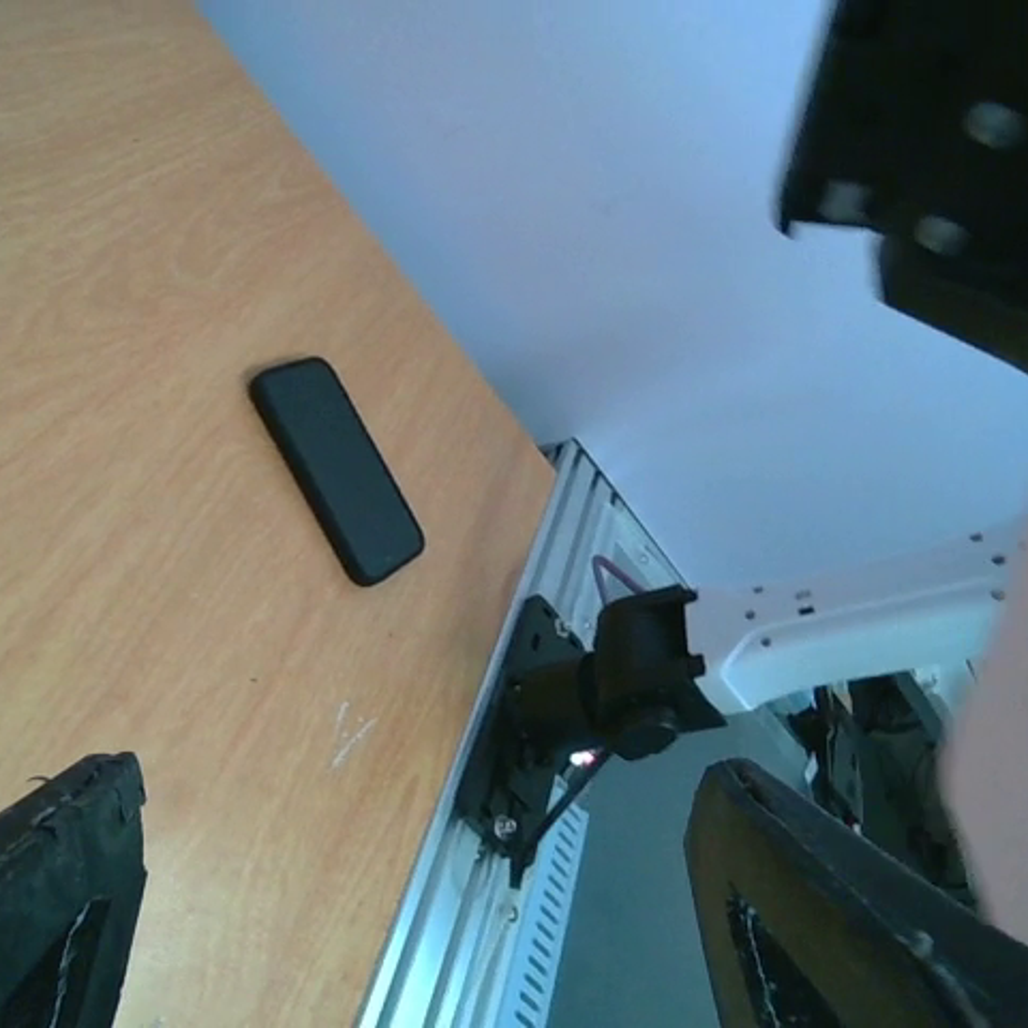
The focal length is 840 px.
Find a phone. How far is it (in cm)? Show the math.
Position in the image: (315, 427)
Edge pixels: (282, 365), (394, 570)
Span in the image = sqrt((394 - 282)^2 + (570 - 365)^2) = 234 px
Actual span ≈ 14.8 cm
Depth = focal length * actual span / span in the image = 840 * 14.8 / 234 = 53.1 cm
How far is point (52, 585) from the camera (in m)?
0.38
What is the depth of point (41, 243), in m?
0.44
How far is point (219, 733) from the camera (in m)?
0.41
